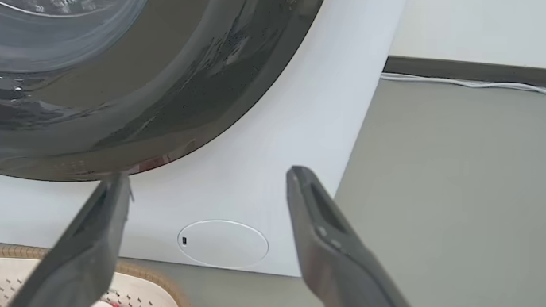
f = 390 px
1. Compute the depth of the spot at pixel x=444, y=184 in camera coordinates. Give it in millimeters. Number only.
717
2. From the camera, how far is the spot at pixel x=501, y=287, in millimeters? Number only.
590
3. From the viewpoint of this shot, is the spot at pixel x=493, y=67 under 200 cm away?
yes
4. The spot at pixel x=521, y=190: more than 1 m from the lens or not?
no
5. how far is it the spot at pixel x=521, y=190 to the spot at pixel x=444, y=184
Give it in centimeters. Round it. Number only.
12
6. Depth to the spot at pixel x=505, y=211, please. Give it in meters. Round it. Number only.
0.69
